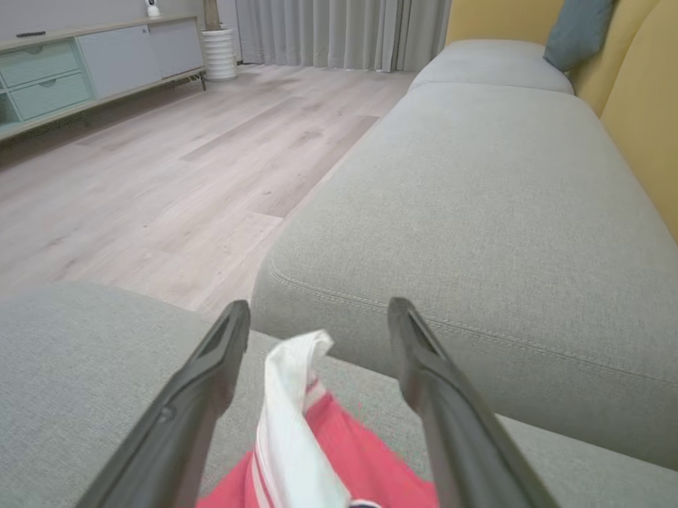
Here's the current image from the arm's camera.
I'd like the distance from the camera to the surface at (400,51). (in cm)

310.7 cm

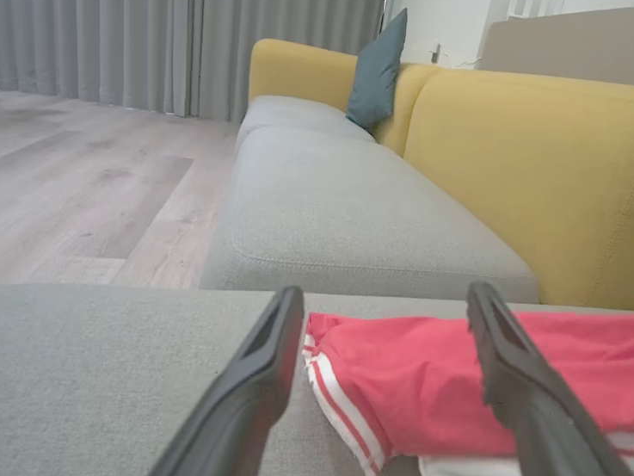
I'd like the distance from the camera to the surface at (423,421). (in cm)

21.5 cm

